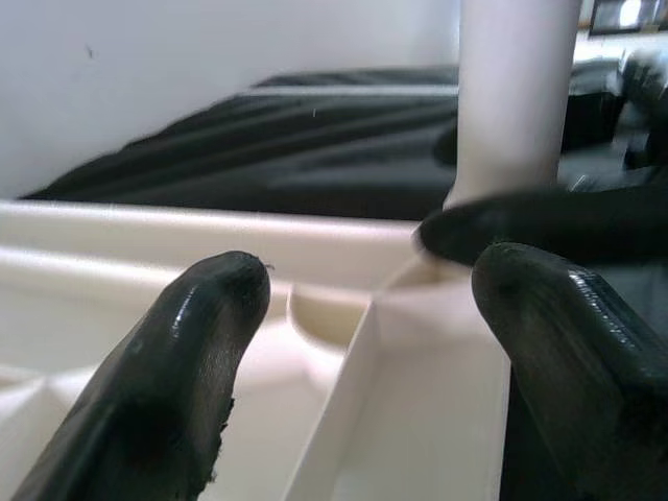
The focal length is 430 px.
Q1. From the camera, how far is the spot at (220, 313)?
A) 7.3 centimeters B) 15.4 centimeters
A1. A

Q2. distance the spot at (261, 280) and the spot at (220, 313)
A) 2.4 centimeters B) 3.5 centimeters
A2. A

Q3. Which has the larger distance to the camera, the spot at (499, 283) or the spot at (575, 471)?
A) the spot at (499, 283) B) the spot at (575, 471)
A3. A

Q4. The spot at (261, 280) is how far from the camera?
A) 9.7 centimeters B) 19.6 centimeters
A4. A

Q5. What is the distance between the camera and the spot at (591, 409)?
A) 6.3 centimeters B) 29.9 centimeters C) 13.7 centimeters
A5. A

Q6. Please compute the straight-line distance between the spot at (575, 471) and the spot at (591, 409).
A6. 1.3 centimeters

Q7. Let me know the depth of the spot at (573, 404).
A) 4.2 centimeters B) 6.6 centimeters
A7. B

